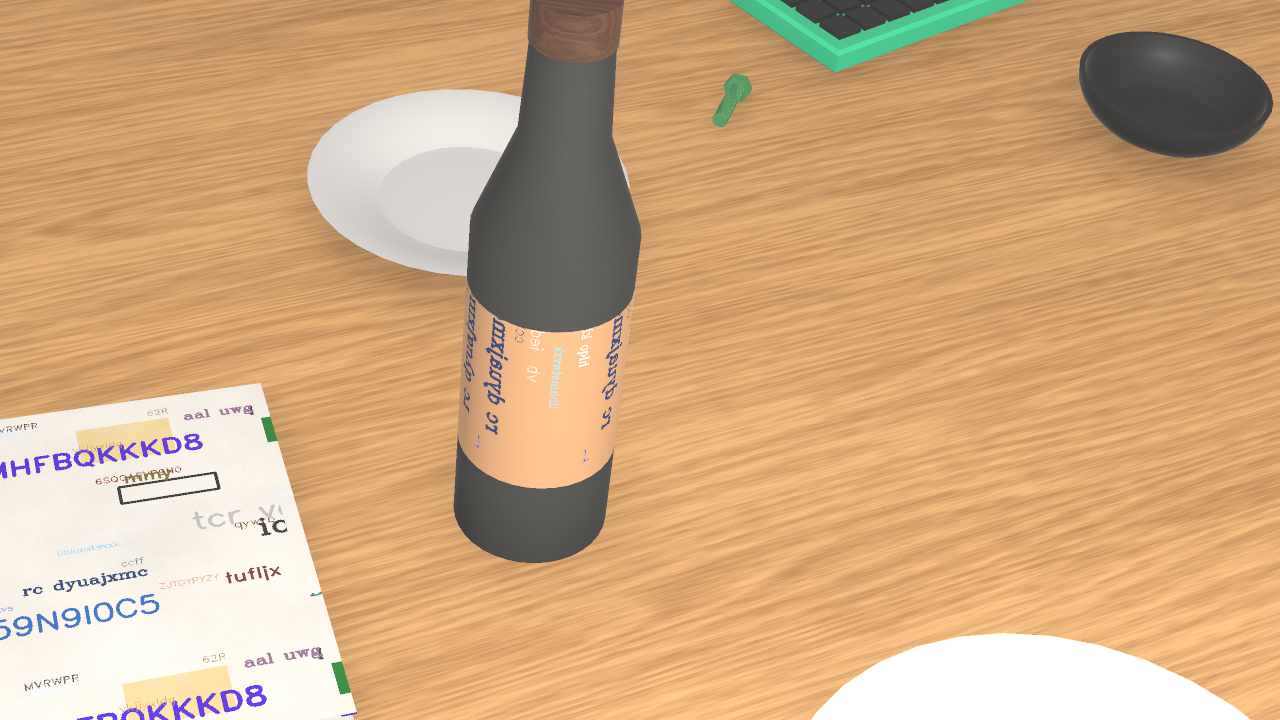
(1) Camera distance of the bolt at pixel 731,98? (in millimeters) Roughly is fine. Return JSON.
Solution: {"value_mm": 992}
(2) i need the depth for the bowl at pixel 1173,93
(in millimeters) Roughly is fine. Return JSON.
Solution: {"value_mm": 1049}
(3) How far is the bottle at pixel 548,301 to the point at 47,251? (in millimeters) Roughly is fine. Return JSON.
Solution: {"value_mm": 304}
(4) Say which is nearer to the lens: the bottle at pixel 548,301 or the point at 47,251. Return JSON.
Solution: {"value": "bottle at pixel 548,301"}
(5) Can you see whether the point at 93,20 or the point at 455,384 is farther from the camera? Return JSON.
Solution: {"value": "point at 93,20"}
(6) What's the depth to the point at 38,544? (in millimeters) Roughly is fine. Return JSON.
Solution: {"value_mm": 713}
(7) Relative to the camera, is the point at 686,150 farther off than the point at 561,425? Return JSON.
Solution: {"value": true}
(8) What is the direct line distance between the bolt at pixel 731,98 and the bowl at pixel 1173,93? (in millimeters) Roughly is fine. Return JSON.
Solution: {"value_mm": 248}
